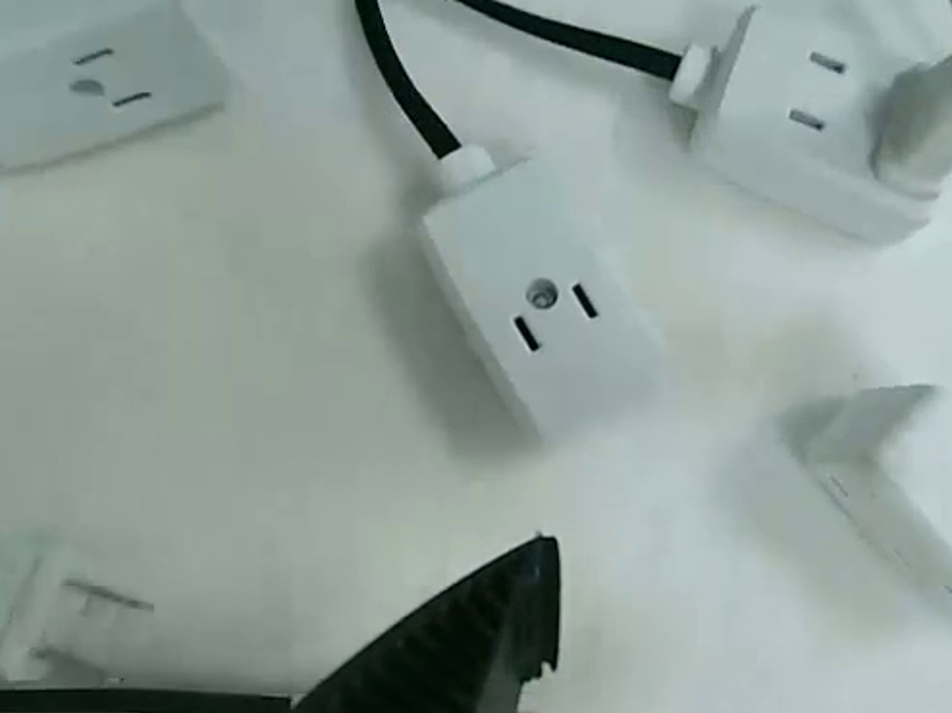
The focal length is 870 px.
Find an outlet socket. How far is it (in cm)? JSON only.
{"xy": [542, 318], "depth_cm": 15.8}
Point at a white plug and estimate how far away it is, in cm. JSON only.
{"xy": [939, 97], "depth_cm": 15.4}
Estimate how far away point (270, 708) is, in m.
0.164
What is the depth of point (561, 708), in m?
0.169
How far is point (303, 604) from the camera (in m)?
0.165
